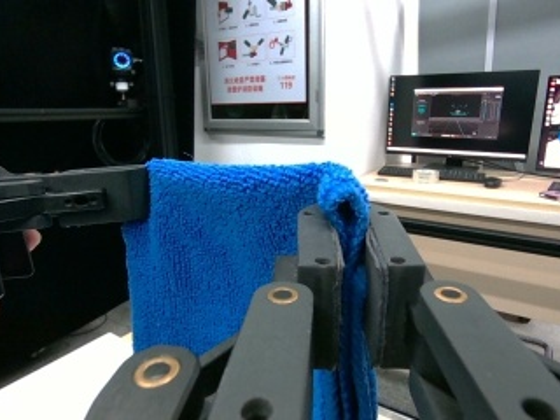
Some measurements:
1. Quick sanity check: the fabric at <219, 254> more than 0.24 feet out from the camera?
Yes.
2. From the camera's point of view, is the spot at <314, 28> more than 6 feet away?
No.
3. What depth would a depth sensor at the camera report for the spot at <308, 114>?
Somewhere near 5.0 feet.
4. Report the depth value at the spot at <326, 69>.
The spot at <326, 69> sits about 4.4 feet away.
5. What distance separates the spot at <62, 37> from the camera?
Maybe 4.5 feet.
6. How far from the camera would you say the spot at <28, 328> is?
Looks like 5.0 feet.
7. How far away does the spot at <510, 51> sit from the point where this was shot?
The spot at <510, 51> sits about 5.2 feet away.
